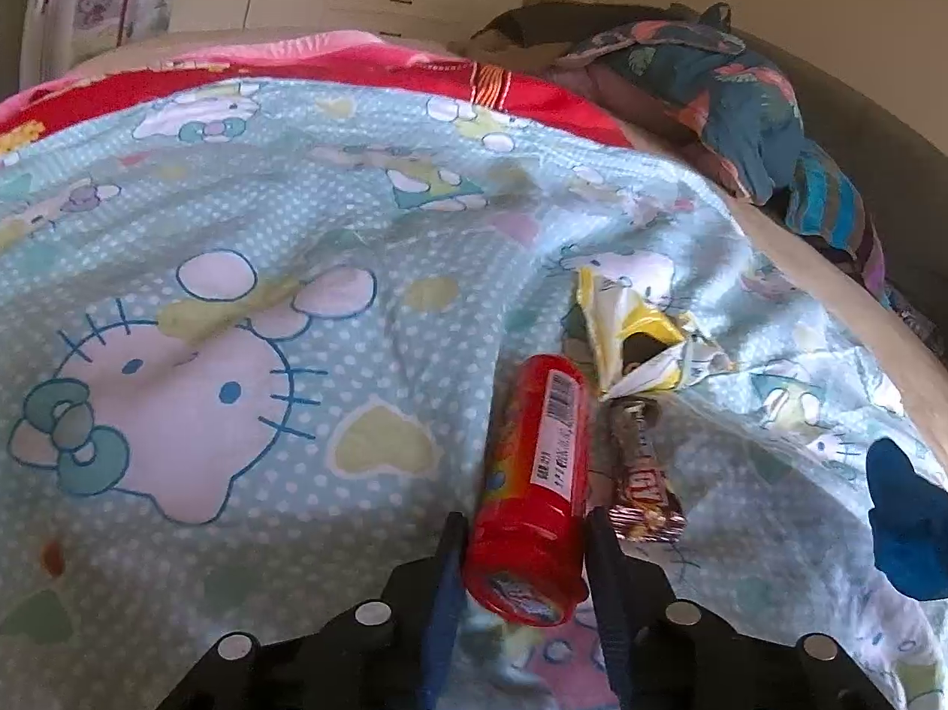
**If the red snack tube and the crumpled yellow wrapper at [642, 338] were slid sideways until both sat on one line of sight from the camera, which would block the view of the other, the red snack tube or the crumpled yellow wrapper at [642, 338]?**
the red snack tube

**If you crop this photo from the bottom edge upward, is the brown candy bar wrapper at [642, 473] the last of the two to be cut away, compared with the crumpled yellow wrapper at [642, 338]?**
no

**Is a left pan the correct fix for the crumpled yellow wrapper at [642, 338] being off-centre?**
no

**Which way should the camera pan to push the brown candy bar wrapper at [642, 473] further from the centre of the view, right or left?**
left

